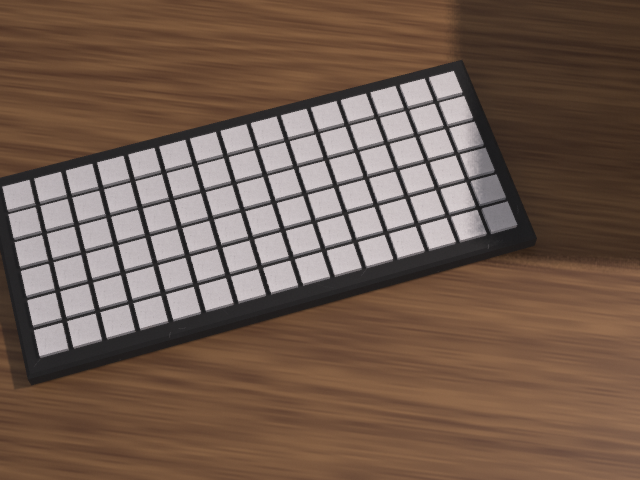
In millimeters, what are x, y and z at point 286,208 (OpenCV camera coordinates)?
(-20, -18, 745)

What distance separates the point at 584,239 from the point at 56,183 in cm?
31.4

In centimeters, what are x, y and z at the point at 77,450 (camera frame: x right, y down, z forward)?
(-13.3, 11.5, 69.8)

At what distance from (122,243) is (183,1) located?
7.26 inches

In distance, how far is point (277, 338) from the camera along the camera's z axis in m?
0.727

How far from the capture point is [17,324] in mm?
717

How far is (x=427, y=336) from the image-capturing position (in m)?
0.728

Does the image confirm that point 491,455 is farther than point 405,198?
No

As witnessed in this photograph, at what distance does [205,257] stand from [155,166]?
0.222ft

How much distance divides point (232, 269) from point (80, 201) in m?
0.100

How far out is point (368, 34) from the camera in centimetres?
81.9

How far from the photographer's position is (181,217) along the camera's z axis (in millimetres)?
742

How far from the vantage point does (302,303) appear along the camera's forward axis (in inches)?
28.50

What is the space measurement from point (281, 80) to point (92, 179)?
0.138 metres

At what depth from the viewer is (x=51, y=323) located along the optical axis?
2.349ft

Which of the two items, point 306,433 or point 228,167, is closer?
point 306,433

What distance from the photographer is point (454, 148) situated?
2.514ft

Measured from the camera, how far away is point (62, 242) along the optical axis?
28.93 inches

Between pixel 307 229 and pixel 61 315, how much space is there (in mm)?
148

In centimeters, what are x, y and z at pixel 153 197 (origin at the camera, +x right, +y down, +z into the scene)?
(-9.8, -2.5, 74.8)
